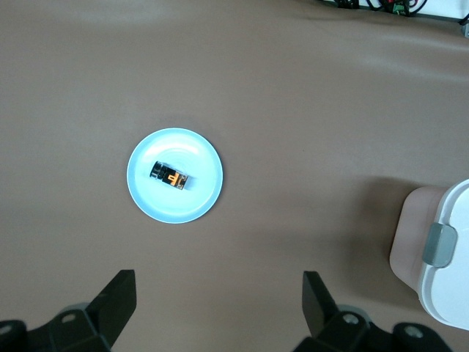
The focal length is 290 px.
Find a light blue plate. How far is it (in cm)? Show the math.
Location: (179, 148)
Endpoints: (127, 176), (222, 176)
Span in pixels = 222 - 127 = 95 px
Real span ≈ 18.5 cm
Distance from the camera = focal length * real span / span in pixels = 290 * 18.5 / 95 = 56.5 cm
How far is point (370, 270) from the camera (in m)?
0.586
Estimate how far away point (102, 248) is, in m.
0.570
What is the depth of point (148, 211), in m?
0.554
